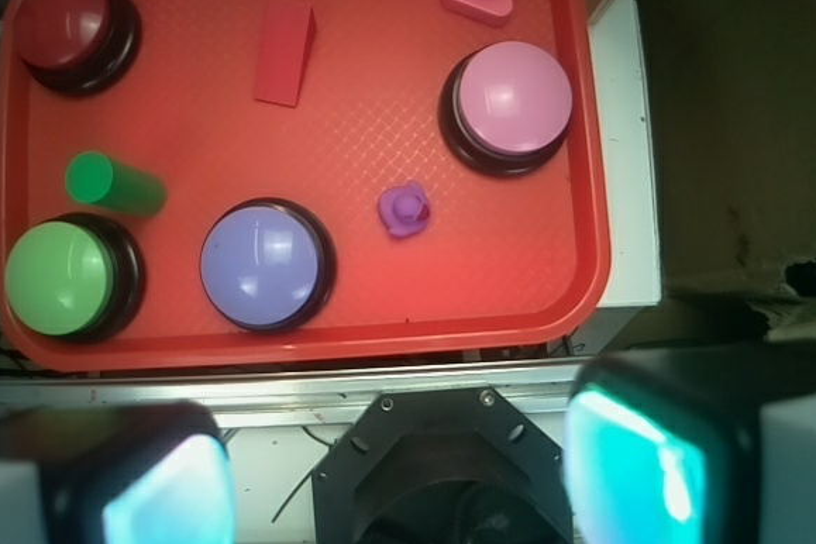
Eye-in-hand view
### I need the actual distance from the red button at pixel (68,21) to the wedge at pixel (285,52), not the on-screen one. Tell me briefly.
roughly 14.3 centimetres

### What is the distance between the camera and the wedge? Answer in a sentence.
The camera is 30.7 centimetres from the wedge.

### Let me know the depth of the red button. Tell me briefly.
Looks like 28.2 centimetres.

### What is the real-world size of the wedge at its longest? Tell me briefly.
Best guess, 7.1 centimetres.

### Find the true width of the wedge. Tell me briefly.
Close to 3.4 centimetres.

